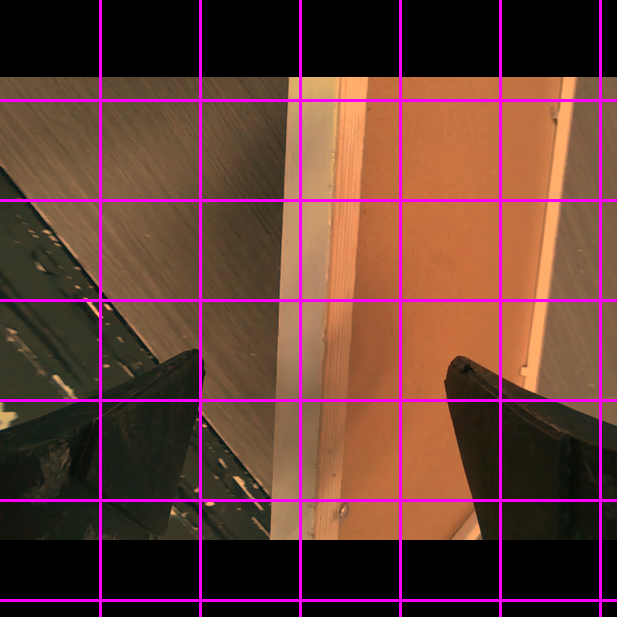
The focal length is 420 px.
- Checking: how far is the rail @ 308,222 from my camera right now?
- Estimated at 5.1 in.
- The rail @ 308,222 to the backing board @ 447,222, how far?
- Close to 4.0 in.
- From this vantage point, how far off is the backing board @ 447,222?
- That's 8.0 in.
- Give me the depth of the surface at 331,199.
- It's 4.9 in away.
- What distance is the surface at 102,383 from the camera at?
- Estimated at 12.0 in.
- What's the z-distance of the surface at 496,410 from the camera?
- Estimated at 4.0 in.
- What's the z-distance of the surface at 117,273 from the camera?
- 11.8 in, roughly.
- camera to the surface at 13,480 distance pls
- Roughly 2.4 in.
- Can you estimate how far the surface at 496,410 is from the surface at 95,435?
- About 3.5 in, straight-line.
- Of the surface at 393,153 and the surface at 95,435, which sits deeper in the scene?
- The surface at 393,153 lies farther out.
